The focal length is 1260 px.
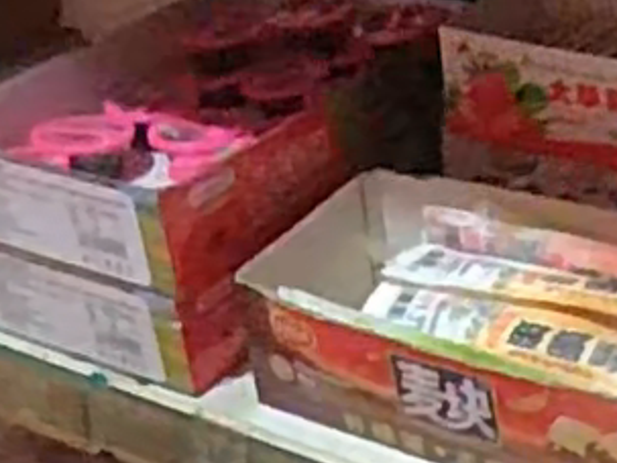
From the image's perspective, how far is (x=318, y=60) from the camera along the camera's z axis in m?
0.82

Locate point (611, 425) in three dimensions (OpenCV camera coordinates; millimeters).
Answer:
(130, 83, 529)

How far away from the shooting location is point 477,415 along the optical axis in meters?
0.57

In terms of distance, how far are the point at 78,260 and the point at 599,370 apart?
0.920 feet

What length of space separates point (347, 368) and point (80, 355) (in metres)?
0.17

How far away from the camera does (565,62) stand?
27.24 inches

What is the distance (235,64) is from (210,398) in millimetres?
251

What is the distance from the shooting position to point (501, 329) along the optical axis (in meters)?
0.60

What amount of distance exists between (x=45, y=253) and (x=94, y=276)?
0.097ft

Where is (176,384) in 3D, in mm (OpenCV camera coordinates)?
(-69, 82, 686)

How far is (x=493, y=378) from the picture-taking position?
1.809 feet

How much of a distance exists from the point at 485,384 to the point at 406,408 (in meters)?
0.06

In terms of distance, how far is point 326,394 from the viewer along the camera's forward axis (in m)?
0.64

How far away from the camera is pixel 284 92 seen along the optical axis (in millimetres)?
809

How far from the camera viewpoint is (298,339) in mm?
627

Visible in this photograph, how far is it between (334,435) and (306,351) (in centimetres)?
4.8

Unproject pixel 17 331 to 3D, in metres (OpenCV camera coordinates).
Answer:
(-0.164, 0.059, 0.760)

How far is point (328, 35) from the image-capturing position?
0.83 m
